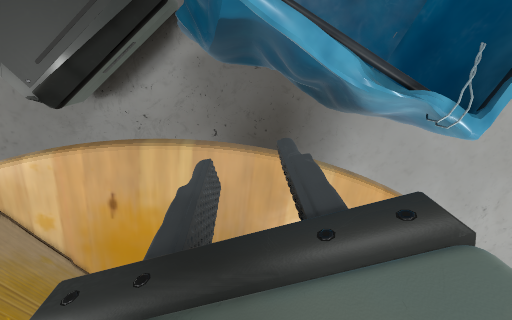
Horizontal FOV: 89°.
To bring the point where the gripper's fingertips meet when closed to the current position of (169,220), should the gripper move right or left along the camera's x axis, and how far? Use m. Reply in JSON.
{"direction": "left", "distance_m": 0.033}

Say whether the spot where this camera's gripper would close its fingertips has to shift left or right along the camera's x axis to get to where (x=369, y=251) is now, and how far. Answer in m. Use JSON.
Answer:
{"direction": "right", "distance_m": 0.031}

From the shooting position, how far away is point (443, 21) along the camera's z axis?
458mm

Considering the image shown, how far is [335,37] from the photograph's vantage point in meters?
0.273

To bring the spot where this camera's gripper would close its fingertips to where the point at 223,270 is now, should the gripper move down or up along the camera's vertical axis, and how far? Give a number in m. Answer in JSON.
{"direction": "down", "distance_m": 0.025}

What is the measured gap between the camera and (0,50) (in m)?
0.645

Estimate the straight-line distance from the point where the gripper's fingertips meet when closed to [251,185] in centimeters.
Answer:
9.7

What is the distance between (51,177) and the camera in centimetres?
26.5

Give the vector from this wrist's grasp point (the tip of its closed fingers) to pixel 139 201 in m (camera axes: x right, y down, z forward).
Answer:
(-0.120, 0.042, 0.094)

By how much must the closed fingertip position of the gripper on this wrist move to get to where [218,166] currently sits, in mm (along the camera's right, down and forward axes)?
(-33, 4, 84)

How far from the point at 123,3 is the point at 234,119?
19.77 inches

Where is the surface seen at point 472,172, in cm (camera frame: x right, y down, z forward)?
(95.8, 5.5, 114.6)

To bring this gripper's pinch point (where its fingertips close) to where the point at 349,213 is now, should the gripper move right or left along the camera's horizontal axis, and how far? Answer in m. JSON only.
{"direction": "right", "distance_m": 0.032}

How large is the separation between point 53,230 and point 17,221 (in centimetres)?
3.7

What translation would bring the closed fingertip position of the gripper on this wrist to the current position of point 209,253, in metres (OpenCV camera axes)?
(-0.007, 0.023, -0.114)

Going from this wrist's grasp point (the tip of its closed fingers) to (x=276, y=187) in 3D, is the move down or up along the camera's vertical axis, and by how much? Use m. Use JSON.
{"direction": "down", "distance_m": 0.027}

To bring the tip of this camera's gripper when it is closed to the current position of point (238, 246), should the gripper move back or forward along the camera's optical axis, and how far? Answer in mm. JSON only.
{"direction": "back", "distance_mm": 114}

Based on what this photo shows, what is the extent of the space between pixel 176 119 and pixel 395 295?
3.356 ft

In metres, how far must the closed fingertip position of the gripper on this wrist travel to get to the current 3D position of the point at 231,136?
0.857

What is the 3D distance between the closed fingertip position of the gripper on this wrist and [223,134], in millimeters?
858
